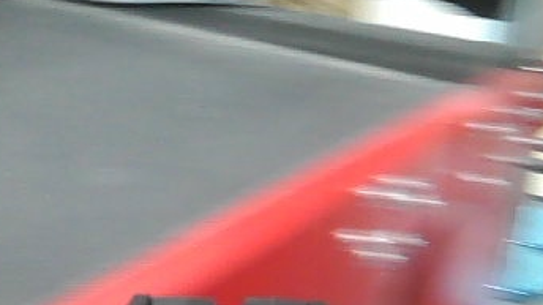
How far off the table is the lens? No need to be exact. 218 mm
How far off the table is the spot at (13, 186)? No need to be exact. 0 mm
